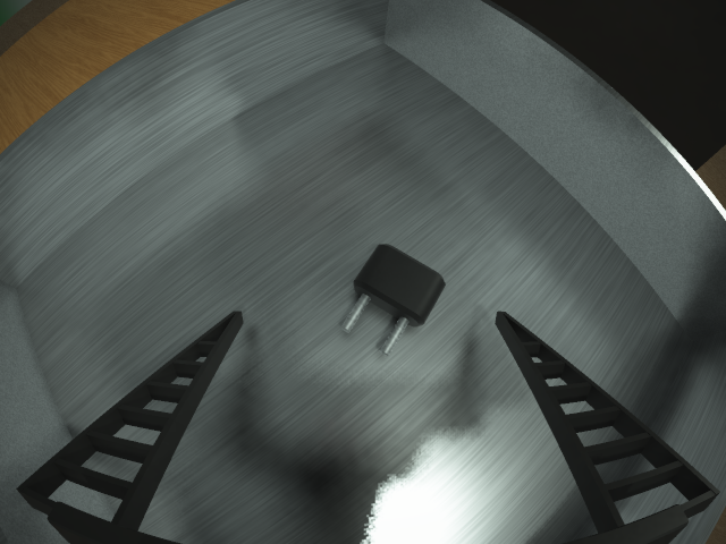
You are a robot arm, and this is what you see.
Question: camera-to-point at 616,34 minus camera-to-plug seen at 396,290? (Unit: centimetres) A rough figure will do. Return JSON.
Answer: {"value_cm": 19}

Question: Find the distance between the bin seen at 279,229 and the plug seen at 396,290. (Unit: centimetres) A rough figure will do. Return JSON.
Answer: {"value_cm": 7}

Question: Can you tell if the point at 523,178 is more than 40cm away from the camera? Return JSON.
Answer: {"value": false}

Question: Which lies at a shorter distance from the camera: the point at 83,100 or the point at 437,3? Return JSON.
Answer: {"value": "point at 83,100"}

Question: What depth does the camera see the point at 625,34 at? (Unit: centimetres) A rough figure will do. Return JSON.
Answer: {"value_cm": 33}

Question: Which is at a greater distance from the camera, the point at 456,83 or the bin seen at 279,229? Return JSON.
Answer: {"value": "point at 456,83"}

